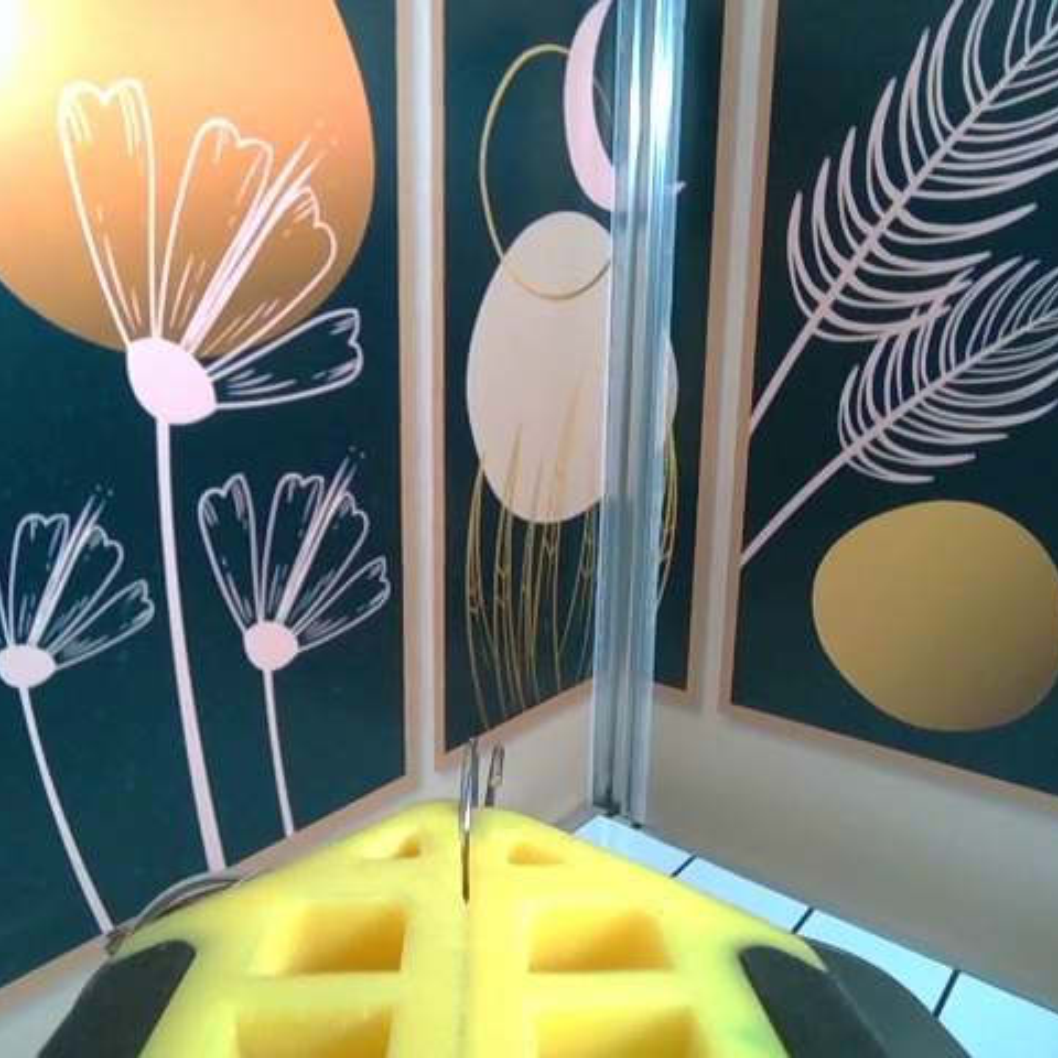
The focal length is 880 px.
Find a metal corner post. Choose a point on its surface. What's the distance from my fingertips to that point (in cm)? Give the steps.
Where the fingertips would meet: pixel (460, 851), depth ~ 9.4 cm
Metal corner post: pixel (640, 281), depth ~ 74.5 cm
Forward = object depth - fingertip depth = 74.5 - 9.4 = 65.1 cm
Right of the fingertips ~ 16.4 cm
Down from the fingertips ~ -25.1 cm
Total distance = sqrt(forward**2 + right**2 + down**2) = sqrt(65.1**2 + 16.4**2 + (-25.1)**2) = 71.7 cm
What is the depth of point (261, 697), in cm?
53.7
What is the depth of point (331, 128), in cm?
51.0
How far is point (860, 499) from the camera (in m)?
0.68
